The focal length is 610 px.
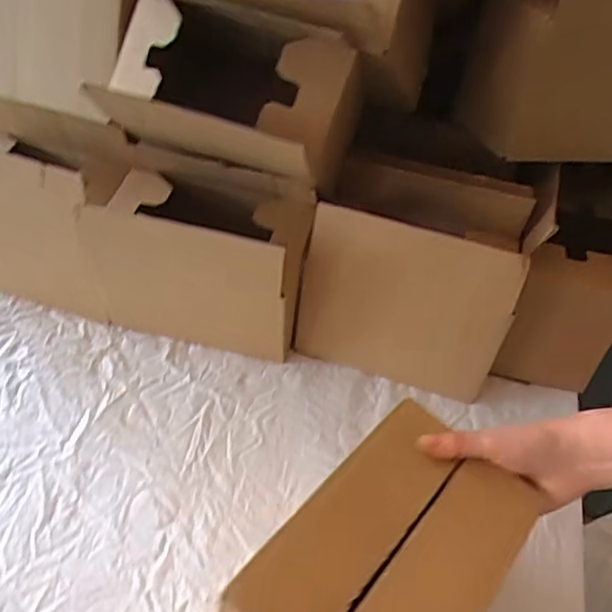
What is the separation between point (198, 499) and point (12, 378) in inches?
11.09

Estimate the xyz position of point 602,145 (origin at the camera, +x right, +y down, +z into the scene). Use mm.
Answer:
(353, -192, 733)

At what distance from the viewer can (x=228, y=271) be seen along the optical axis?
0.651 m

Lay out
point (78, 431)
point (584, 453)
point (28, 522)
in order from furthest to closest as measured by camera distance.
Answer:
1. point (78, 431)
2. point (28, 522)
3. point (584, 453)

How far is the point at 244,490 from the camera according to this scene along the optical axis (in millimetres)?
627

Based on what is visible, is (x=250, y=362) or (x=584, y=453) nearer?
(x=584, y=453)

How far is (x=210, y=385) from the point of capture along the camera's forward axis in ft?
2.402

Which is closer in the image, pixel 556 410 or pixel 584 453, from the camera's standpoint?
pixel 584 453

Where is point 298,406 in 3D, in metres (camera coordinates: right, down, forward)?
(-0.009, 0.120, 0.719)

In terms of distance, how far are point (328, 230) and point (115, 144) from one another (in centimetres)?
28.6

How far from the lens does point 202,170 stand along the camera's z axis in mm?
700

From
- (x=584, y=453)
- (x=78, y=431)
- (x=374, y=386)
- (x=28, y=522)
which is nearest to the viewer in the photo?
(x=584, y=453)

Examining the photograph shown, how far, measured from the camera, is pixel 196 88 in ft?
2.670

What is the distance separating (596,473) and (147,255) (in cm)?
47.6

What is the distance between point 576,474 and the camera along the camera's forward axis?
0.463 meters

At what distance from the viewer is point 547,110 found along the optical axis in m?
0.665

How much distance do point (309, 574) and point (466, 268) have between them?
361mm

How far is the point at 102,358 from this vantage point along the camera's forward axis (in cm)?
75.5

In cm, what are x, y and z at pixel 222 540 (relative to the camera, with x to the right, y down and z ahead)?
(-8.1, 22.5, 57.9)

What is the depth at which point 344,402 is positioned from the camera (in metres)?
0.726

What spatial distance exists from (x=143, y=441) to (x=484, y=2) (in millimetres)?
611

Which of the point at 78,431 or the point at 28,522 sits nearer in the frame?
the point at 28,522

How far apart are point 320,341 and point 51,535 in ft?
1.204
